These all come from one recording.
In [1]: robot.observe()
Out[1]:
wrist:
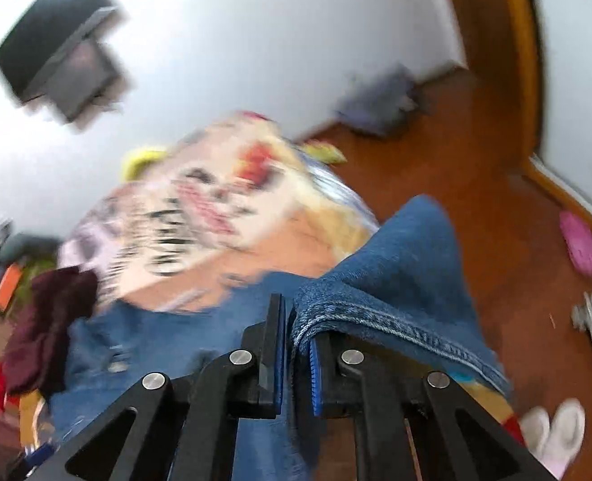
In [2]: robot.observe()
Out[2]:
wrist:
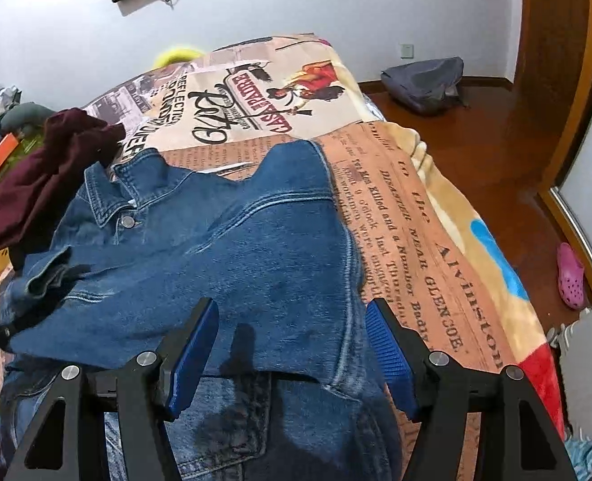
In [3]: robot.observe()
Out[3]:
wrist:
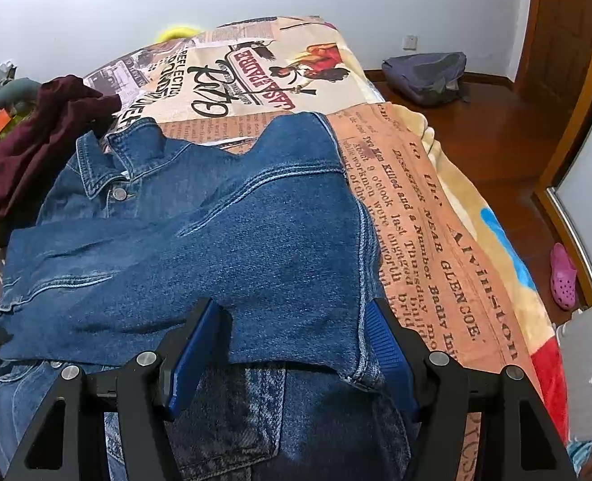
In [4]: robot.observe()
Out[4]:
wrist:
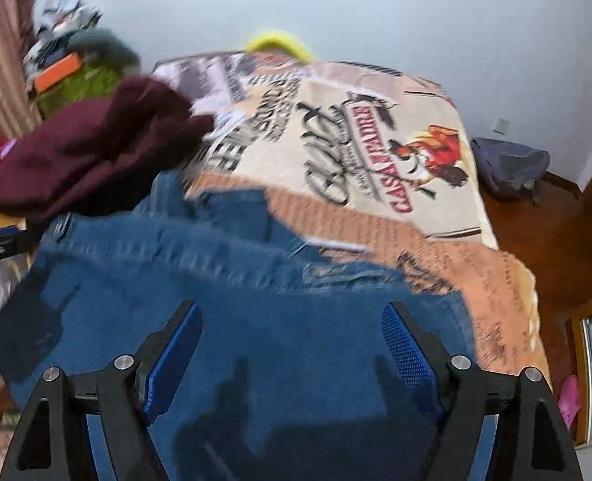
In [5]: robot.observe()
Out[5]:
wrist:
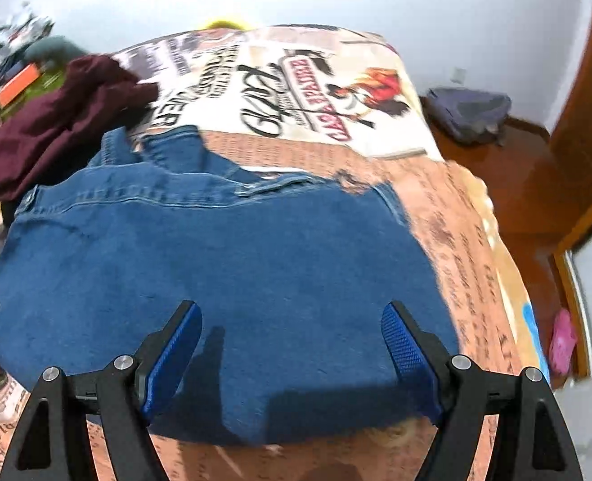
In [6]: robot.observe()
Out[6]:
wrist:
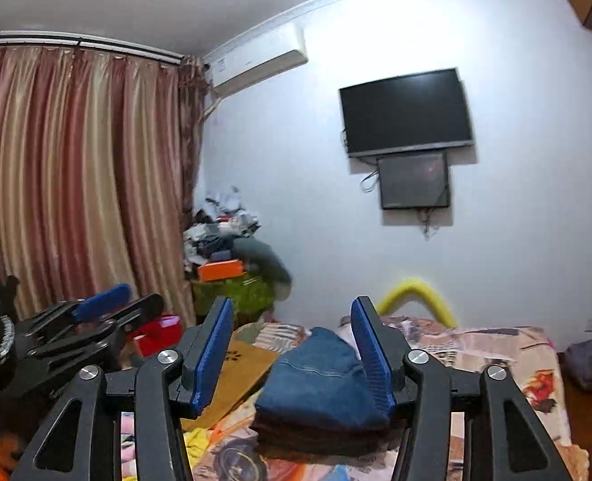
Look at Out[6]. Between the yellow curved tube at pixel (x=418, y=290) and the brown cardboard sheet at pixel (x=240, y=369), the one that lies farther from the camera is the yellow curved tube.
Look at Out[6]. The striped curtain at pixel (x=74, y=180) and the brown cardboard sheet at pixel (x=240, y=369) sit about 1.49 m from each other.
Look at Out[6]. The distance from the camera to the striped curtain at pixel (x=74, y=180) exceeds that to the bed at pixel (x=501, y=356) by 0.69 m.
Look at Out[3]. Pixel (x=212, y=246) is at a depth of 0.14 m.
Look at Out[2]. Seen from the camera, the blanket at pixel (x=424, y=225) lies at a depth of 0.23 m.
